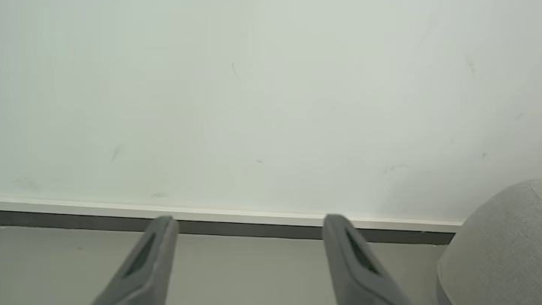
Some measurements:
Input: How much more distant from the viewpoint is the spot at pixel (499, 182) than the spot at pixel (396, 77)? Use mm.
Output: 162 millimetres
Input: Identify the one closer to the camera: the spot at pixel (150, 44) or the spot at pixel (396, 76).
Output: the spot at pixel (150, 44)
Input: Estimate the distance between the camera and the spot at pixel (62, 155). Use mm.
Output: 671 millimetres
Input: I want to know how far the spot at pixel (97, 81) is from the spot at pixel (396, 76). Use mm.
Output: 534 millimetres
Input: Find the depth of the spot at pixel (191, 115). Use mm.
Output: 677 millimetres
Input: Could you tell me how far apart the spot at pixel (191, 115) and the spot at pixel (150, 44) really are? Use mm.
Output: 139 millimetres
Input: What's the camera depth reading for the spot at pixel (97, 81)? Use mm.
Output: 620 millimetres
